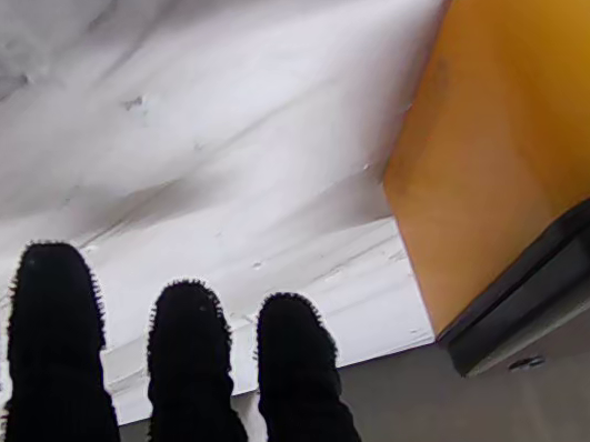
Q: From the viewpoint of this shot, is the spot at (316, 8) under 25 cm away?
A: Yes.
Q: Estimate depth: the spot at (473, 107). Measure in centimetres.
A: 15.4 cm.
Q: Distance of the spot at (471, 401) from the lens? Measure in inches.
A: 19.7 in.
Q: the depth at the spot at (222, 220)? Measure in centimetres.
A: 21.6 cm.
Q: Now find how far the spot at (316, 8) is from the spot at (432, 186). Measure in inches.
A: 2.6 in.
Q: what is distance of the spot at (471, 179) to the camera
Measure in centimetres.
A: 15.9 cm.
